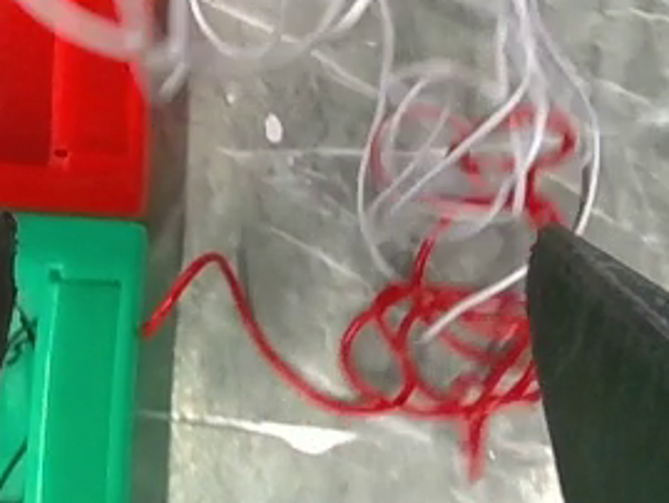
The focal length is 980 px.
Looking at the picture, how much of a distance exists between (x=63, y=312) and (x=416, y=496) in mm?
111

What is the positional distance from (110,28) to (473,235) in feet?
0.380

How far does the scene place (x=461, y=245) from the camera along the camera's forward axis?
280mm

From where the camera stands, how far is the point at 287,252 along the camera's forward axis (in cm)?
28.2

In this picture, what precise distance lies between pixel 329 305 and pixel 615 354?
17.3 centimetres

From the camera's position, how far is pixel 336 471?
0.281 m

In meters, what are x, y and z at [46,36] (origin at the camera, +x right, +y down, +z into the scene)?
(-0.086, -0.064, 0.281)

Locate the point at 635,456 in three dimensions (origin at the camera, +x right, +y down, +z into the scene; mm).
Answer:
(31, 21, 105)

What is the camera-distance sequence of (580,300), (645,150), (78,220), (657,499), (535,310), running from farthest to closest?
(645,150) → (78,220) → (535,310) → (580,300) → (657,499)

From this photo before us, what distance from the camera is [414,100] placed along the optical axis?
281mm

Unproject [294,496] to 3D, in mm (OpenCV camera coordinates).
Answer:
(-11, 67, 281)

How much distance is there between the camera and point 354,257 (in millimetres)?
281

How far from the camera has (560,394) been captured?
0.136m

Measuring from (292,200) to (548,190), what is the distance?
0.240 ft

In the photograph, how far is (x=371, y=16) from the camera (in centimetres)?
28.2

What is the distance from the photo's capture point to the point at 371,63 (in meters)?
0.281

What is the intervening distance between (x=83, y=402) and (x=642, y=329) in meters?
0.171

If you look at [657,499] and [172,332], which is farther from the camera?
[172,332]

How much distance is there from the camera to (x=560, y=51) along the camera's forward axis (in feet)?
0.919

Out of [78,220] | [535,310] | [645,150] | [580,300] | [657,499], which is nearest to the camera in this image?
[657,499]

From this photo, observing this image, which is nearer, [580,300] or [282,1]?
[580,300]
